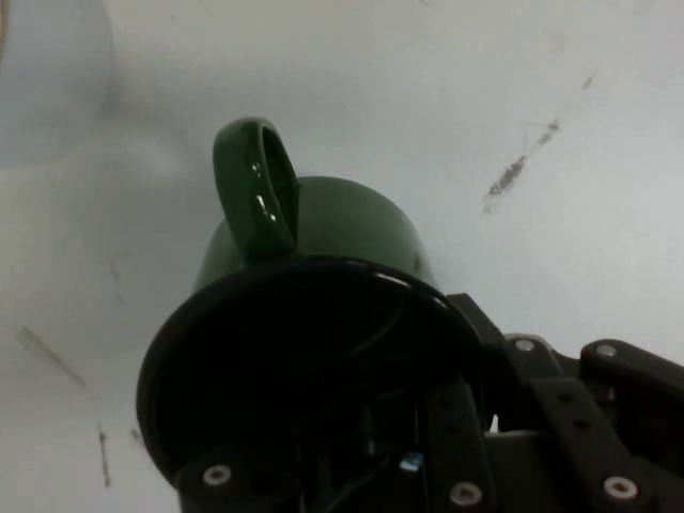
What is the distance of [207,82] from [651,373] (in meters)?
0.193

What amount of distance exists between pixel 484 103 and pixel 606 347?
13.7 cm

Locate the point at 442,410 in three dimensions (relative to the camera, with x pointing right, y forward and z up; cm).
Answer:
(1.9, 12.0, -2.9)

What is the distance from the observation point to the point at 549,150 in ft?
0.864

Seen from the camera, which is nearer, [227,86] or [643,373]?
[643,373]

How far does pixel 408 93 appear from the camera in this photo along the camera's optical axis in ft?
0.850

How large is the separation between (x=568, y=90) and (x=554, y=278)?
7.7 cm

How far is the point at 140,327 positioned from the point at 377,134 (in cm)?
12.8

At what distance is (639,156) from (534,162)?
41 millimetres

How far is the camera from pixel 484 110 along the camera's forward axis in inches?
10.25

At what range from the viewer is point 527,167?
265 millimetres

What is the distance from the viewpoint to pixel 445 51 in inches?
10.10

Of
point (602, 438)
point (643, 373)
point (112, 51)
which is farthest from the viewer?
point (112, 51)

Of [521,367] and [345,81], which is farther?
[345,81]

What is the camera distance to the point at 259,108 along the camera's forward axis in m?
0.259

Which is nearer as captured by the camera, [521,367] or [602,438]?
[602,438]

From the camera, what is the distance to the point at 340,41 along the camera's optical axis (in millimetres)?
256

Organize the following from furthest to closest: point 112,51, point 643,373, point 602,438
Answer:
1. point 112,51
2. point 643,373
3. point 602,438

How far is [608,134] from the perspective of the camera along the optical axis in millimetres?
262

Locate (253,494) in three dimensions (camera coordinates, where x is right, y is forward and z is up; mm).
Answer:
(-14, 106, -39)

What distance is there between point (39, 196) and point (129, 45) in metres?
0.071

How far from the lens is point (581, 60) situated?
0.844ft

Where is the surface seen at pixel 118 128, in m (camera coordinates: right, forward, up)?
(-0.090, 0.261, 0.051)
